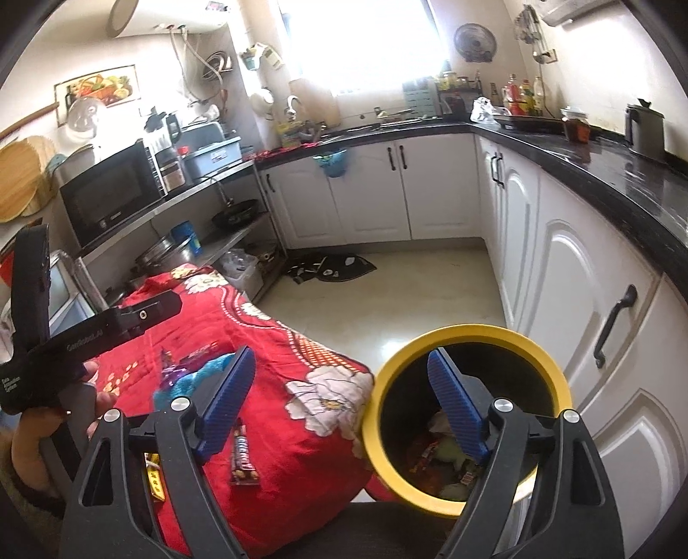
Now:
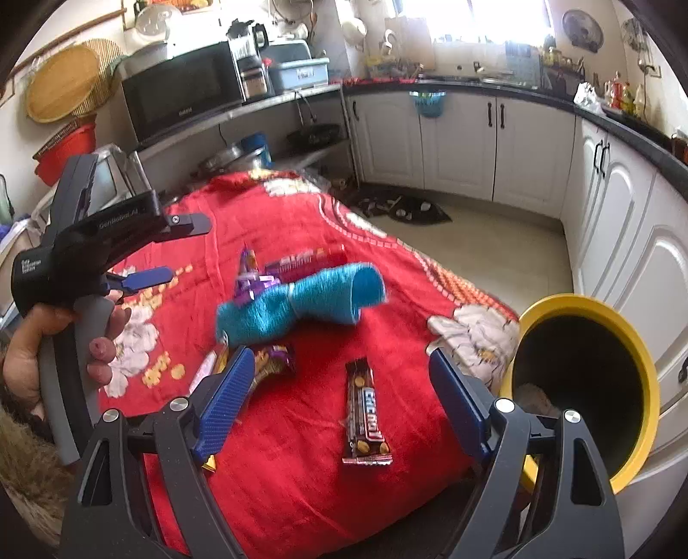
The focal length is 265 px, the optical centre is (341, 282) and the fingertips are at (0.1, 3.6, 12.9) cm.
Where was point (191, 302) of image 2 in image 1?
[139, 390]
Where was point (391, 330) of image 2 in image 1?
[262, 394]
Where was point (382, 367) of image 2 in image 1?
[253, 422]
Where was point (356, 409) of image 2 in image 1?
[234, 450]
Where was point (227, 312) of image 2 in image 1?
[158, 396]
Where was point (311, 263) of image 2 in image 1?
[208, 354]
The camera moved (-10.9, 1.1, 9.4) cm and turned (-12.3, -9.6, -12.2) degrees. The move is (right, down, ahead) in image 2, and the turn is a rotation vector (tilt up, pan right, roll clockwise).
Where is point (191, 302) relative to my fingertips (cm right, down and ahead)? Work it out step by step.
Match in image 1: (139, 390)
Lens distortion: too large to triangulate
Depth ≈ 30.2 cm
Right of the camera ≈ -19.4 cm
Down from the camera ≈ 2.5 cm
From the fingertips = (right, down, depth) - fingertips = (-19.4, 2.5, 30.2) - (0.1, 3.6, 12.9) = (-19.5, -1.1, 17.3) cm
Between the fingers? no
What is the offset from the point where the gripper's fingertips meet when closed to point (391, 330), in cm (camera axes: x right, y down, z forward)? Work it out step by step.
Match in image 1: (262, 394)
Lens distortion: too large to triangulate
Depth ≈ 23.2 cm
Right of the camera = (x - centre x) * depth / focal length = (391 - 341) * 23.2 / 265 = 4.4 cm
Down from the camera = (y - centre y) * depth / focal length = (330 - 282) * 23.2 / 265 = 4.2 cm
From the fingertips = (right, down, depth) - fingertips = (4.4, 4.2, 23.2) - (0.1, 3.6, 12.9) = (4.3, 0.6, 10.3) cm
Between the fingers? no
